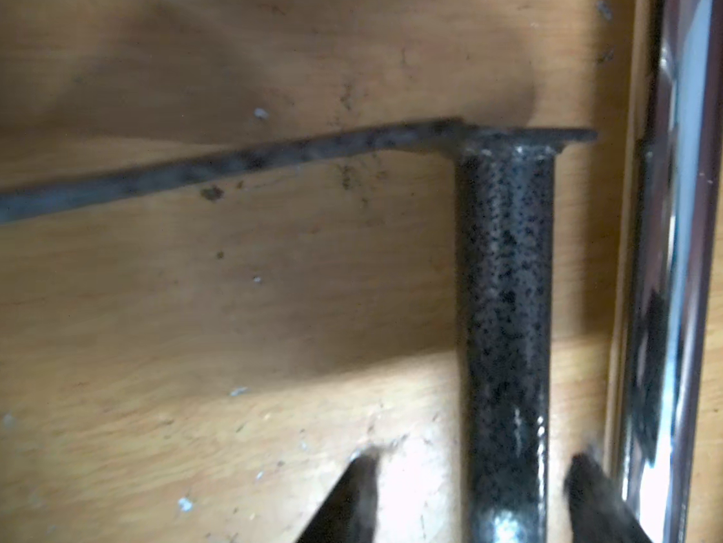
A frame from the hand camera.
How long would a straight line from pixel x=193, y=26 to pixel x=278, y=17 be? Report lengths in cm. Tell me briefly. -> They're about 1.9 centimeters apart.
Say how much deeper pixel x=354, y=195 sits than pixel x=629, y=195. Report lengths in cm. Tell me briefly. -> Pixel x=354, y=195 is 2.4 centimeters farther back.
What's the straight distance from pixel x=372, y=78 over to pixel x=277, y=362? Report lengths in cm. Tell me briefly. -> The distance is about 7.1 centimeters.
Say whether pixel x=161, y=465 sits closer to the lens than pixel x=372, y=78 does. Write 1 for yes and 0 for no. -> 0
